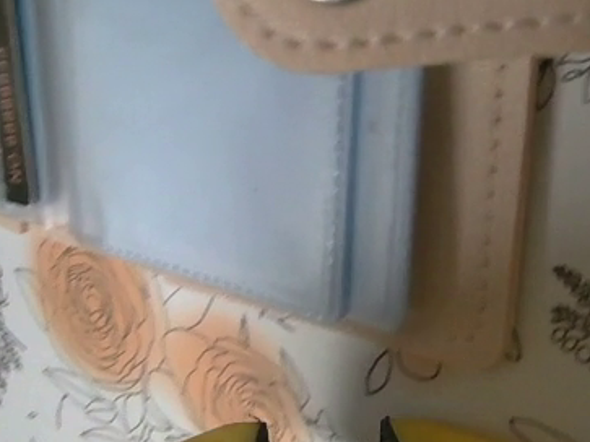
Prompt: Along the viewing direction, how far away is the card holder at pixel [200, 95] in centimeters? Roughly is fine. Reply in plain English.
Response: The depth of the card holder at pixel [200, 95] is 9 centimetres.

Prompt: Estimate the distance between the camera and pixel [460, 169]. (Unit: centimeters) Roughly is fine. Reply in plain English.
Response: The photo places pixel [460, 169] at a depth of 8 centimetres.

Prompt: Camera-to-pixel [147, 249] range in centimeters? Roughly is fine. Reply in plain English.
Response: Relative to the camera, pixel [147, 249] sits at a depth of 11 centimetres.

Prompt: Give the depth of pixel [589, 397] relative to the camera. (Unit: centimeters) Roughly is fine. Reply in plain English.
Response: The range from the camera to pixel [589, 397] is 8 centimetres.

Prompt: Which one is deeper in the image, pixel [179, 112] or pixel [535, 161]? Reply in plain English.
Response: As for pixel [535, 161] and pixel [179, 112], the farther away is pixel [179, 112].

